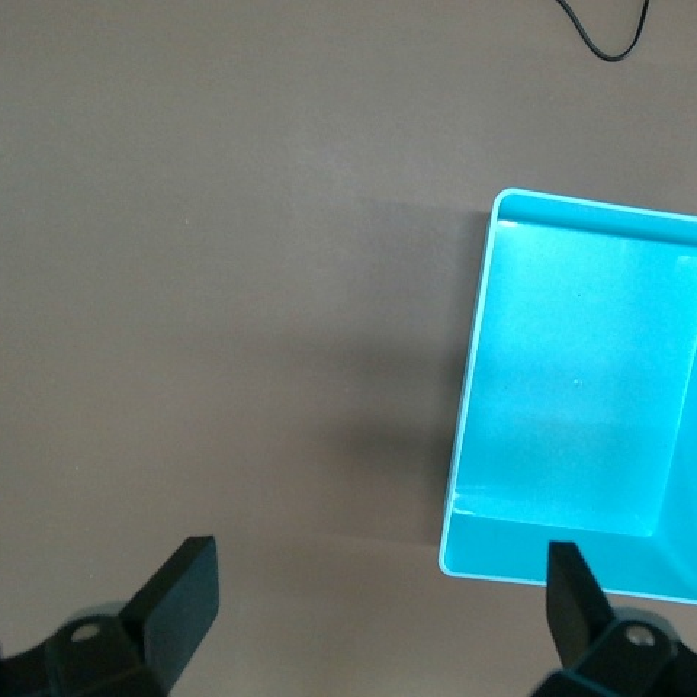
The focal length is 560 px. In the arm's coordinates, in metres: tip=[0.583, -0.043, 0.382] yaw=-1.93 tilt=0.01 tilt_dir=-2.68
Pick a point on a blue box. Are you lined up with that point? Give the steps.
Blue box: pixel (626, 327)
Spot straight below the gripper: (406, 363)
Gap right in the picture ≈ 0.211 m
Gap up in the picture ≈ 0.031 m
Picture right, in the arm's axes = (cos(yaw), sin(yaw)) = (cos(-1.93), sin(-1.93)) = (-0.352, -0.936)
Picture up, in the arm's axes = (-sin(yaw), cos(yaw)) = (0.936, -0.352)
Move = gap right · picture right + gap up · picture up = 0.211 · (-0.352, -0.936) + 0.031 · (0.936, -0.352) = (-0.045, -0.208) m
Target = tip + move = (0.583, -0.043) + (-0.045, -0.208) = (0.538, -0.251) m
Length of the move = √((-0.045)² + (-0.208)²) = 0.213 m
Lined up (within 0.02 m)? 0.213 ≥ 0.02, so no
